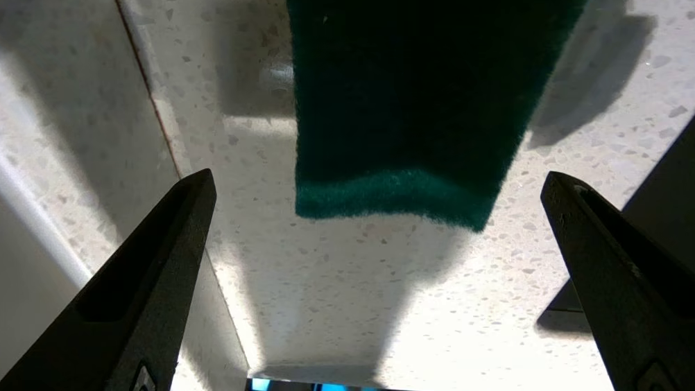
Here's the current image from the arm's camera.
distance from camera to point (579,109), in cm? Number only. 13.2
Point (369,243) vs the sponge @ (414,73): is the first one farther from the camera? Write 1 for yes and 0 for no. 1
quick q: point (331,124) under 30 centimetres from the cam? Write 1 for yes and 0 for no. 1
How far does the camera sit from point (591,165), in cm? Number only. 14.7
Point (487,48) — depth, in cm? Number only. 11.5
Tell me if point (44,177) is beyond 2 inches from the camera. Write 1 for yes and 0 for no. 1
